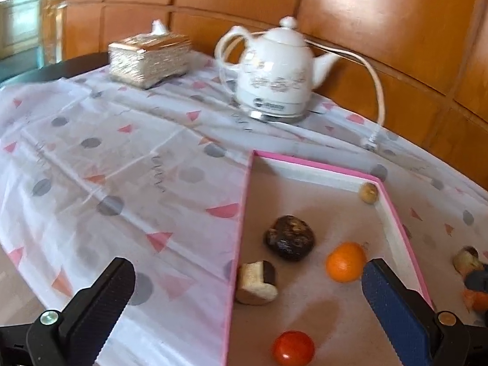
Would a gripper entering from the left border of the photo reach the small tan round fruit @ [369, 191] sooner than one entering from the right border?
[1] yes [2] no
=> 2
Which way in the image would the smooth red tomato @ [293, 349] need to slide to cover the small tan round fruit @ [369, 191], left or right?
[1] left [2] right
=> 2
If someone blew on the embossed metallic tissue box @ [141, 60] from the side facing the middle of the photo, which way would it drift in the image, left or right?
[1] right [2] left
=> 2
